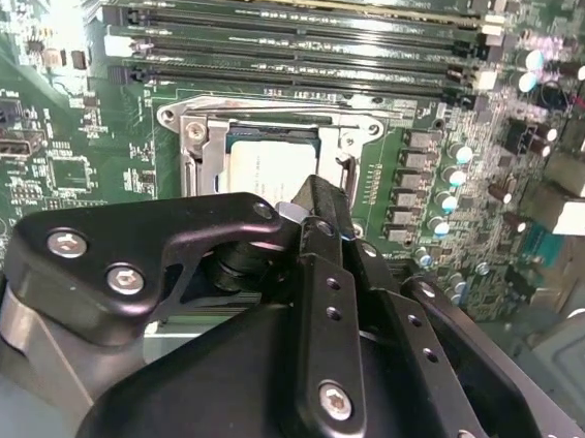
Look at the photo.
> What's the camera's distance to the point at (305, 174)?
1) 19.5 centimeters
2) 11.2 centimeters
1
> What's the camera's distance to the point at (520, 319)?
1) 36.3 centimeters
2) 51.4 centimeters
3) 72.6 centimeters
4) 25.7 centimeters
4
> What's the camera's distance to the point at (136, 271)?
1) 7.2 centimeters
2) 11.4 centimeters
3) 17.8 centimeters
1
